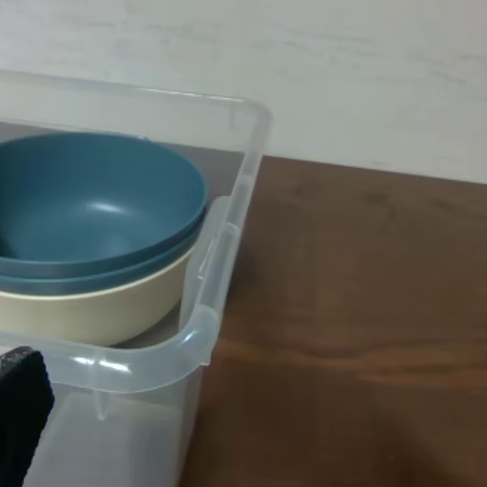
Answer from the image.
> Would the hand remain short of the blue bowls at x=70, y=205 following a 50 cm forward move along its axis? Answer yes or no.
no
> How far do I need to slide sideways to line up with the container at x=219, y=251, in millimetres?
26 mm left
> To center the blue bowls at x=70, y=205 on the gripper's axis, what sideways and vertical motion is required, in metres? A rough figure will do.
0.16 m left / 0.08 m down
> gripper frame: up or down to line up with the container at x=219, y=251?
down
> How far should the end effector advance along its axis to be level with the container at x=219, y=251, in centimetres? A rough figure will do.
13 cm
